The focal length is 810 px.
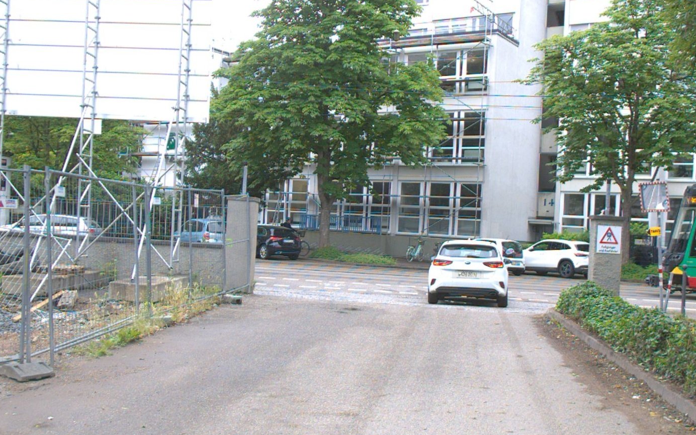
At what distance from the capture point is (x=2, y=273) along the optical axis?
48.1 ft

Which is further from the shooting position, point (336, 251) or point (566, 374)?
point (336, 251)

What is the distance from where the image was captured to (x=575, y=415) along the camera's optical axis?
700cm

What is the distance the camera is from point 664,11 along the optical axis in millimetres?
6949

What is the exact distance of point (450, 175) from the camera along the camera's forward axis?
44612 mm

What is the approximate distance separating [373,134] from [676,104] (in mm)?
14544

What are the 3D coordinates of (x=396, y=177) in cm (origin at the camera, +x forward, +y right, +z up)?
(4646, 273, 215)

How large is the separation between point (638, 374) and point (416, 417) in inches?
129

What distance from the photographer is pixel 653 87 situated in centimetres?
3366

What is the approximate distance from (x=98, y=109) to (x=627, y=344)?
38.6 ft

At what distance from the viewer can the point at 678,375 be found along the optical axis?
799cm

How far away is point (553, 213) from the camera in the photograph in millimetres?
49515

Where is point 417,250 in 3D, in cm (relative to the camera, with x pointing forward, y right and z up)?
(4296, 366, -165)

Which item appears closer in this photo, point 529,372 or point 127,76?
point 529,372

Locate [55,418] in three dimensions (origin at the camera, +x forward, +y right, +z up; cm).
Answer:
(636, -232, -151)

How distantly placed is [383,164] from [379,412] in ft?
133

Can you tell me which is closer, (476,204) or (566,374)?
(566,374)

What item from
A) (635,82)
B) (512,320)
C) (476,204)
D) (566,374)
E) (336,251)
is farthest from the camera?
(476,204)

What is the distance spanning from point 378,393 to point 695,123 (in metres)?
28.8

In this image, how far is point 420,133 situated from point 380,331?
24.6 meters

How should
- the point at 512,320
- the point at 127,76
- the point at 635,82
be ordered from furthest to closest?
the point at 635,82 → the point at 127,76 → the point at 512,320

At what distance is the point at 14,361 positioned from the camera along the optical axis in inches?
310

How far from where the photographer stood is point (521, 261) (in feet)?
115
